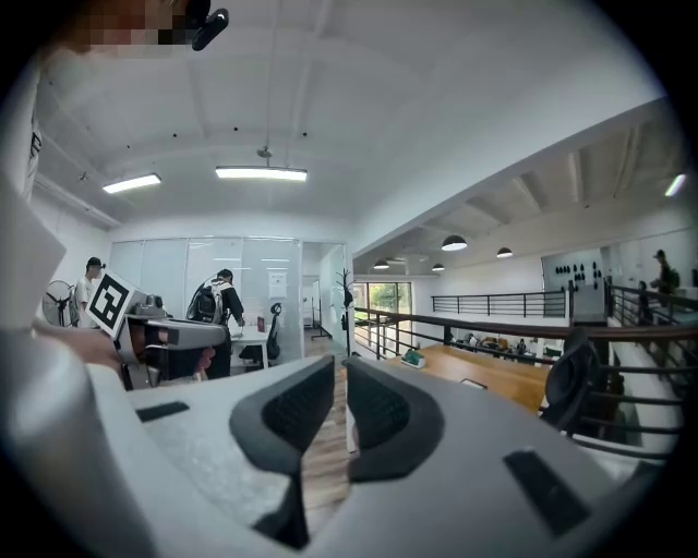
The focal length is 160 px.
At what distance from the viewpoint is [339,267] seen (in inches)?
144.69

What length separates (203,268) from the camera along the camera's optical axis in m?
2.452

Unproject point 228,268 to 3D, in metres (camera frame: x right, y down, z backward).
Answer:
(-1.982, -0.179, -2.600)

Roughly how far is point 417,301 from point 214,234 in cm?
838.8

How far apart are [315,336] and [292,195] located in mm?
3823

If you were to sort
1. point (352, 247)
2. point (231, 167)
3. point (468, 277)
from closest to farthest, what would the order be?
point (231, 167)
point (352, 247)
point (468, 277)

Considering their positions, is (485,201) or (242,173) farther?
(485,201)

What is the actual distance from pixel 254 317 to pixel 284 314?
530 mm

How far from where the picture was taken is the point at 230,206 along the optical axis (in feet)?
8.716

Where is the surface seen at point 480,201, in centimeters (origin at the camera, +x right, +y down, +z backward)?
(389.8, -216.8, -353.2)

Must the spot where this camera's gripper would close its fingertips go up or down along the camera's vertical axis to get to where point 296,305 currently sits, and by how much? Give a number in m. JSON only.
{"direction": "down", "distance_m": 0.454}

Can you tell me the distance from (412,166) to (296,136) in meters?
1.766

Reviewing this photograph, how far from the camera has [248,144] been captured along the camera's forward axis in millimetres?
1891

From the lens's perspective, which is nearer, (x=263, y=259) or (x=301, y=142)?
(x=301, y=142)

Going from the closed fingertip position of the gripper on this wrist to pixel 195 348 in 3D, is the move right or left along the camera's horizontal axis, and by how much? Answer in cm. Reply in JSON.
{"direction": "left", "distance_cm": 17.2}

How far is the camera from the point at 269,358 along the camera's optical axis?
2.183m

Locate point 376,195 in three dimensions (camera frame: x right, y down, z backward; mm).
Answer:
(613, -1405, -2578)

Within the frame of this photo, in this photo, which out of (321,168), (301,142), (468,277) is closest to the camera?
(301,142)

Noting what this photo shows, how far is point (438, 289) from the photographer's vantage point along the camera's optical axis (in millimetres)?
7737

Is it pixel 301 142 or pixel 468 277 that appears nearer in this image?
pixel 301 142

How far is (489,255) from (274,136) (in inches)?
308.03

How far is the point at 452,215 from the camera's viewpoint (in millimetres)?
4410

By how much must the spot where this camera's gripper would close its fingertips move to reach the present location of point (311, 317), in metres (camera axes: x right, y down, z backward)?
(-1.054, 1.371, -5.769)

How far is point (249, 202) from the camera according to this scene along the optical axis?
2.774 metres

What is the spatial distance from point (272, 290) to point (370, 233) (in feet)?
6.673

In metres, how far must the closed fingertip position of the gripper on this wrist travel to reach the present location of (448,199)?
1.841

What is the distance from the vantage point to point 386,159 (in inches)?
86.71
